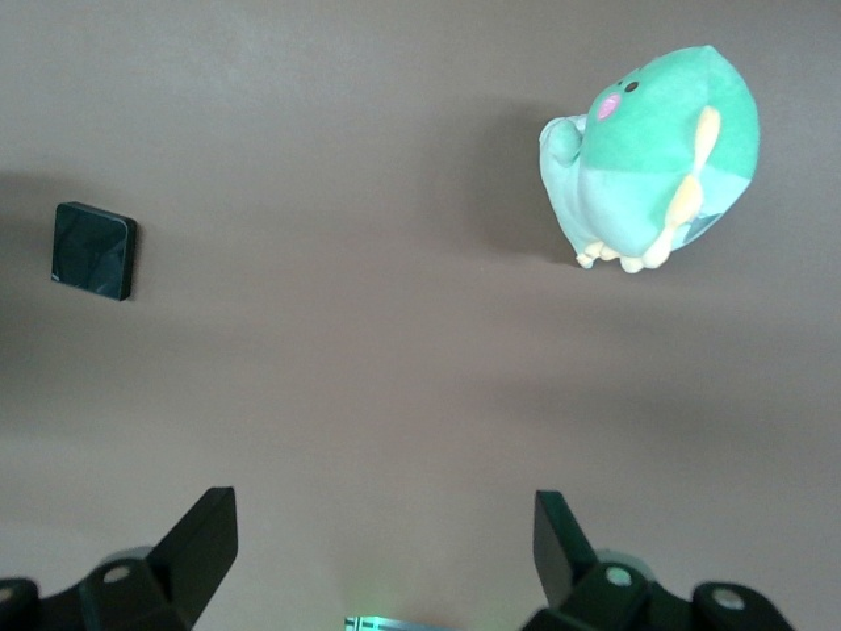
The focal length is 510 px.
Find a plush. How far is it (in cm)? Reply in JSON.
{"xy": [640, 171], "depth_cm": 30.6}
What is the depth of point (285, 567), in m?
0.606
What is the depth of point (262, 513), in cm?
58.5
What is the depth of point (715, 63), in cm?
29.3
